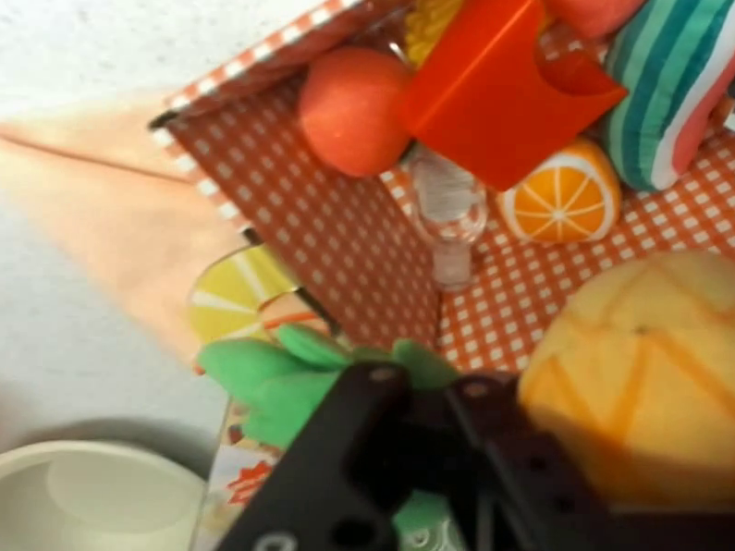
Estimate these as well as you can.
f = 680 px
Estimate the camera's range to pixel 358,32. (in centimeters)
28.1 cm

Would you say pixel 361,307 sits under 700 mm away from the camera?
yep

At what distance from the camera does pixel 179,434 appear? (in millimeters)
436 mm

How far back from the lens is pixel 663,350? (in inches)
4.3 in

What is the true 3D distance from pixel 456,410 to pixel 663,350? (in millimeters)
37 mm

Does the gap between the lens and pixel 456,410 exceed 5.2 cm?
yep

